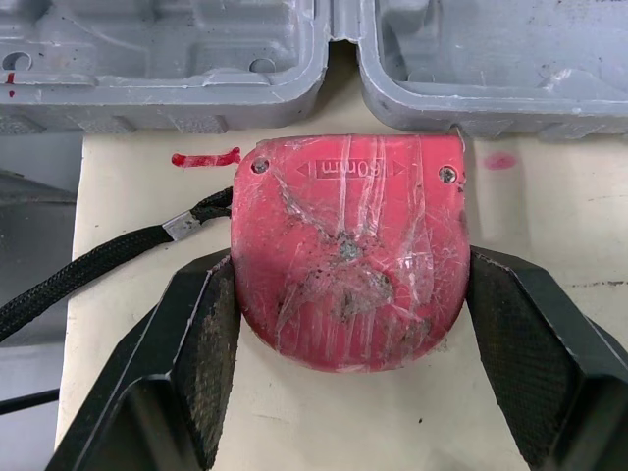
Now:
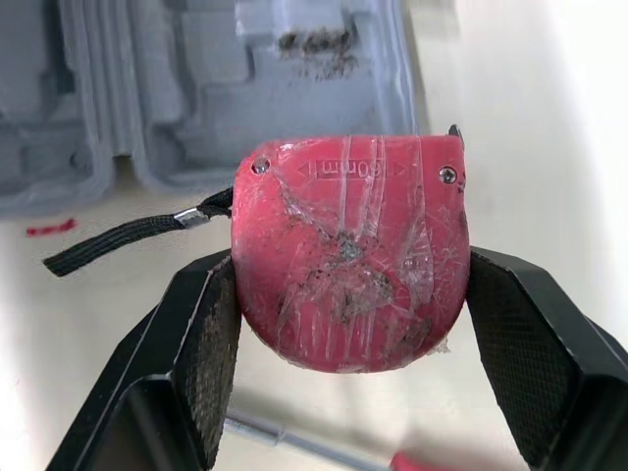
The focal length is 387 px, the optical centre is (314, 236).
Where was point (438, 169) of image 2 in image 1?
moved
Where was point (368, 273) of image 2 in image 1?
moved
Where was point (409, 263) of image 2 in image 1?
moved
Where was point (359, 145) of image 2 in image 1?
moved
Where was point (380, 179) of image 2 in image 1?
moved
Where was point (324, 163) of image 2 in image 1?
moved
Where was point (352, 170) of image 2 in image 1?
moved
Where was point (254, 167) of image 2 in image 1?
moved
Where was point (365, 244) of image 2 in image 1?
moved
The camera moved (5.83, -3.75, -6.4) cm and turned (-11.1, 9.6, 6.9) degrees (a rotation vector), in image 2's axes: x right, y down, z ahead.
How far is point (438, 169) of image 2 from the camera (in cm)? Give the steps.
Match in image 1: it moved, so can't triangulate
Depth ~ 8.8 cm
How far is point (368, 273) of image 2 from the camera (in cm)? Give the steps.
Match in image 1: it moved, so can't triangulate
Depth ~ 8.4 cm
